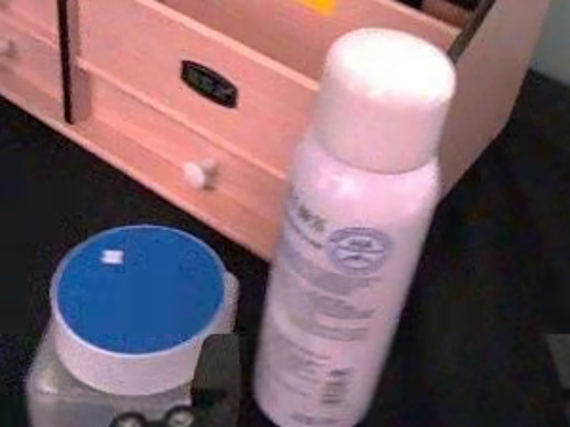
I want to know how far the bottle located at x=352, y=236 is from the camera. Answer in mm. 208 millimeters
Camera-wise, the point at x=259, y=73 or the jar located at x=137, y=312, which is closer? the jar located at x=137, y=312
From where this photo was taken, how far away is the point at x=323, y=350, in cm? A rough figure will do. 24 centimeters
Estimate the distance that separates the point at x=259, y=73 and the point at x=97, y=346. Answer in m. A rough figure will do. 0.12 meters
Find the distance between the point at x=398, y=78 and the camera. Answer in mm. 186 millimeters
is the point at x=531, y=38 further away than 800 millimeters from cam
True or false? false
